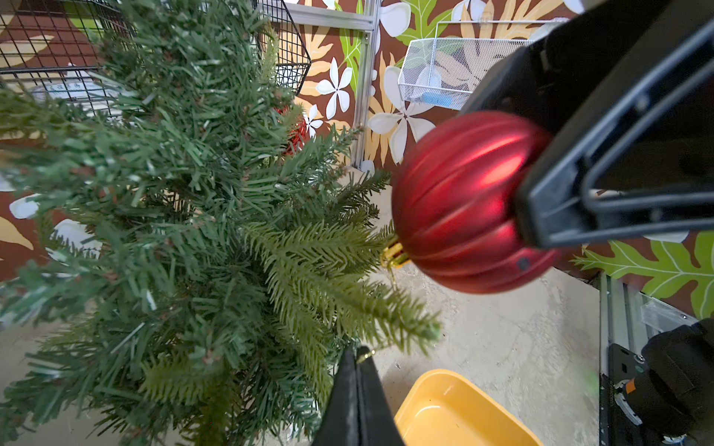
- Would moving the gripper 6 centimetres in its pointing direction leave it still before the yellow tray at (447, 412)? (yes/no)
- Yes.
- Straight-line distance, gripper fingertips to the faceted red ornament at (465, 168) in cm? Roughly is fine. Spell it out.
- Eight centimetres.
- The yellow tray at (447, 412) left of the gripper? (yes/no)
- No.
